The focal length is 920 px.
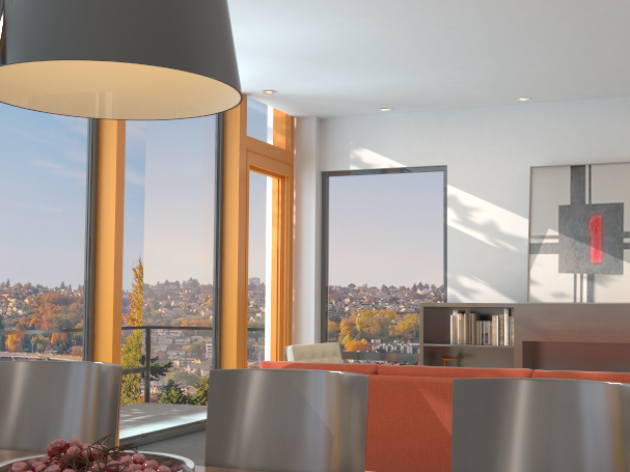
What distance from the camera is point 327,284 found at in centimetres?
992

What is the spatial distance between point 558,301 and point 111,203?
166 inches

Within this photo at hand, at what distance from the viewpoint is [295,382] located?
2.61 m

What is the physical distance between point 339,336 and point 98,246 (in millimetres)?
3606

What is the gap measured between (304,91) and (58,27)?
7.06 m

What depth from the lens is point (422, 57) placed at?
7.46 meters

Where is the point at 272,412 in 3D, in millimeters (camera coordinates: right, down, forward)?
(-120, 499, 2602)

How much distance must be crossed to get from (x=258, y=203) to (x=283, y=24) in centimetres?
298

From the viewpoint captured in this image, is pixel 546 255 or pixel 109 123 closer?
pixel 109 123

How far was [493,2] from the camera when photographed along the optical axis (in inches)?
240

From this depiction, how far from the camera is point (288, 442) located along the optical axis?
8.44 feet

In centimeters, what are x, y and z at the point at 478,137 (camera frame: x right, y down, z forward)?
(166, -100, 931)

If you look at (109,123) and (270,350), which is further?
(270,350)

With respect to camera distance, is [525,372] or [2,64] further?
[525,372]

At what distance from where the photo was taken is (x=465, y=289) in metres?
9.25

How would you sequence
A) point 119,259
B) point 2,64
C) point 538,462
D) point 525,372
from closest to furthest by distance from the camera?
1. point 2,64
2. point 538,462
3. point 525,372
4. point 119,259

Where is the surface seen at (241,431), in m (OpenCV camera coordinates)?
(-0.21, 0.55, 2.59)

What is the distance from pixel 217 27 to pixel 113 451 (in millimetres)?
1002

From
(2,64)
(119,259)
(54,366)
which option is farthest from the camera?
(119,259)

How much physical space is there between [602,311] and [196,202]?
3749mm

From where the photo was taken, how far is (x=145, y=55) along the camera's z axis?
1.75 metres

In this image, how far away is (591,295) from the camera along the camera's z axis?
8.43 m

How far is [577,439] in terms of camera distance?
227 centimetres
